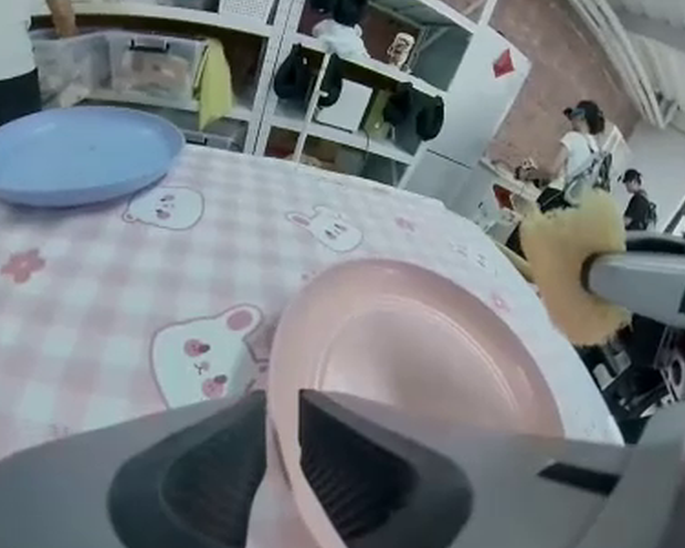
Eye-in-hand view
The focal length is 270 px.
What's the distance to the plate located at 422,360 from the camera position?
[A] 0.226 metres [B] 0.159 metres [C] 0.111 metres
[A]
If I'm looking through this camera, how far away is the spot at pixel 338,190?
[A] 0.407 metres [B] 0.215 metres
[A]
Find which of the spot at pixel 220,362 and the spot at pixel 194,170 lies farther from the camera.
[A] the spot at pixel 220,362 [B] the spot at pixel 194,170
[B]
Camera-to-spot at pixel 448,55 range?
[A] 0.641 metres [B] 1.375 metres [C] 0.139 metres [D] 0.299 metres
[B]
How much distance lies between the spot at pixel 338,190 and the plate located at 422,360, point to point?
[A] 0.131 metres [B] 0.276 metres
[B]
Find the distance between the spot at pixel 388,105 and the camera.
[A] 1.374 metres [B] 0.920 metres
[A]
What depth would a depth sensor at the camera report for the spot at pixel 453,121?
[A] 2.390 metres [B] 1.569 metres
[B]
